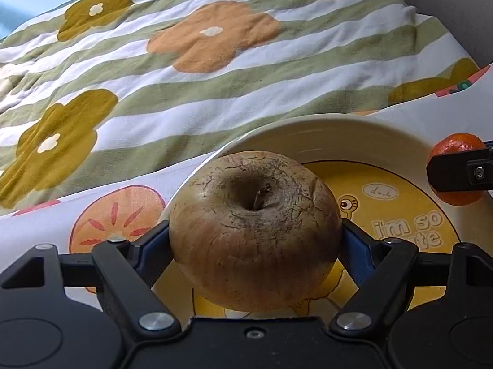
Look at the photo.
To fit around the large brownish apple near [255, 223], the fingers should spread 0.065 metres.
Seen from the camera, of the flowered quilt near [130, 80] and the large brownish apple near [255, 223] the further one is the flowered quilt.
